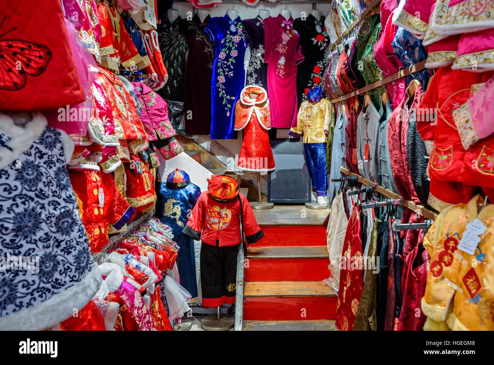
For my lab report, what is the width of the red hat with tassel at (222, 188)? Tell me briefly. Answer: Around 0.20 meters across.
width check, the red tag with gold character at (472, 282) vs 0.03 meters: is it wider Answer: yes
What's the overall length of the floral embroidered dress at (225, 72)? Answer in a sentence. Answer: It comes to about 1.01 meters.
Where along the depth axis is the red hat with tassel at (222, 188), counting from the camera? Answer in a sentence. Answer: That's 2.78 meters.
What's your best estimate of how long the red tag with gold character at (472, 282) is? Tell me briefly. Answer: 0.08 meters or so.
